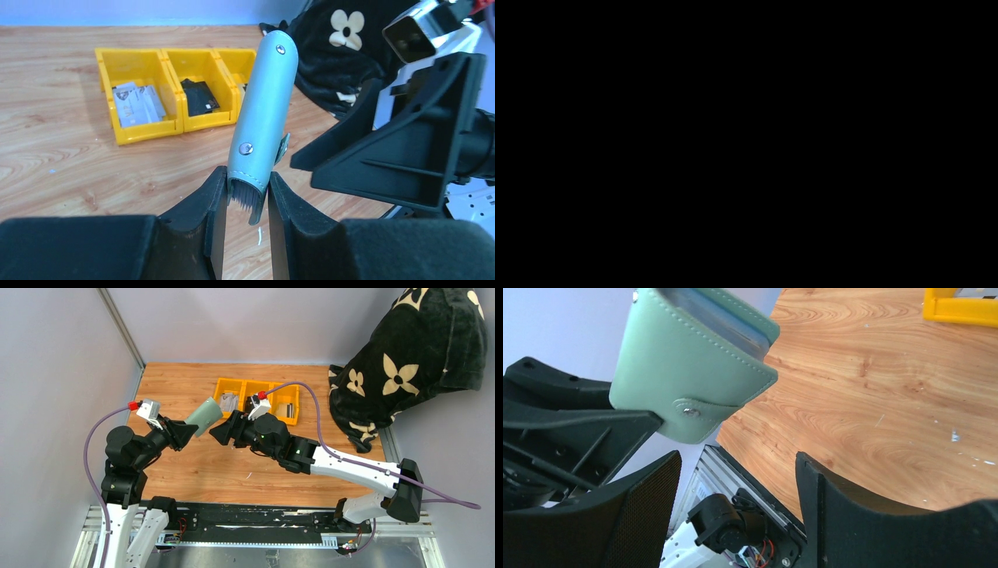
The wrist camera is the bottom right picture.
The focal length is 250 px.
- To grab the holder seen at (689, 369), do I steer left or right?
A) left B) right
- A
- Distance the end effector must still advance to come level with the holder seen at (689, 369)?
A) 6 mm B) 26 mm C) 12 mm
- B
